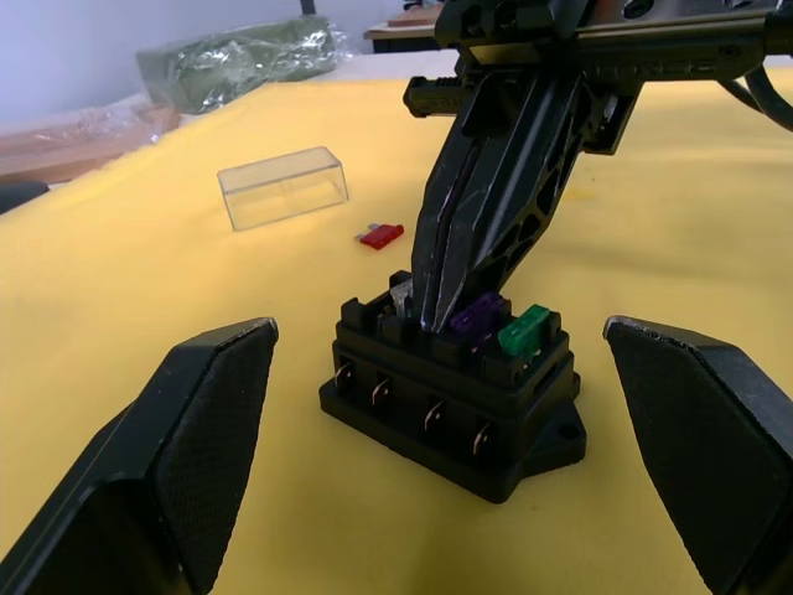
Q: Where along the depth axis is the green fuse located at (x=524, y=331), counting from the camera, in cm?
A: 12.1 cm
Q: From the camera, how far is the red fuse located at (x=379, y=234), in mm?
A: 237 mm
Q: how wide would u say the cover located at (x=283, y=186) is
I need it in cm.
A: 3.6 cm
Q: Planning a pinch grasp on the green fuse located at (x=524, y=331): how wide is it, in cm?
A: 1.0 cm
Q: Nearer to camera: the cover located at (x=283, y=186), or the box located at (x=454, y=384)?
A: The box
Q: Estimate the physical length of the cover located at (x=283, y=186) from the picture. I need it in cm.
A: 7.3 cm
